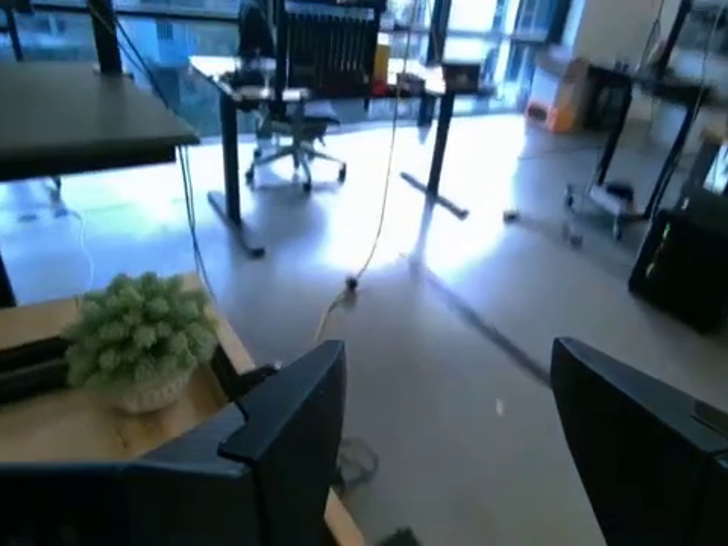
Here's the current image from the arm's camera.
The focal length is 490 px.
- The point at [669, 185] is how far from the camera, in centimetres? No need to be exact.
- 362 cm
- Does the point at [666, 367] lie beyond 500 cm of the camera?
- No
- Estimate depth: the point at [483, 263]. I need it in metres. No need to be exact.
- 2.79 m
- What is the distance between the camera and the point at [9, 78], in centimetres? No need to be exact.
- 114 cm
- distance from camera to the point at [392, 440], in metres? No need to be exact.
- 1.67 m
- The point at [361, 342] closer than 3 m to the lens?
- Yes
